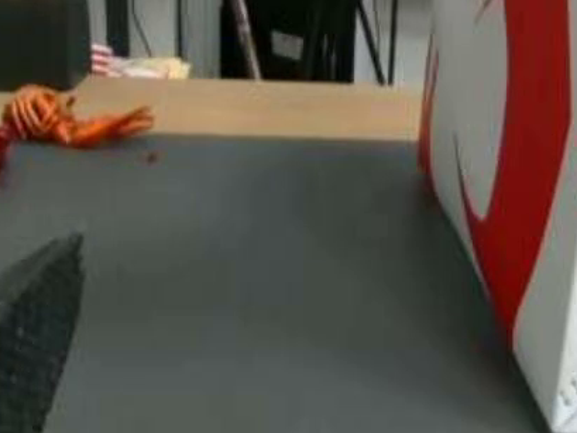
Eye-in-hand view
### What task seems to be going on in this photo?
A gripper seems to be moving over a table with objects on it, but the exact task isn't clear.

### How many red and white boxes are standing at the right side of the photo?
There is one red and white box at the right side.

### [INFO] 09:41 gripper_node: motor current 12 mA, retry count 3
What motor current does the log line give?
12 mA

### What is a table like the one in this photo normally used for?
It is normally used as a flat surface for putting things on or working at.

### What's the distance from my viewpoint to the surface at (96, 281)? Round it. Don't use digits.
Thirty-five centimetres

### Range to the mat at (261, 310)? Round it. Don't use digits.
Thirty-two centimetres

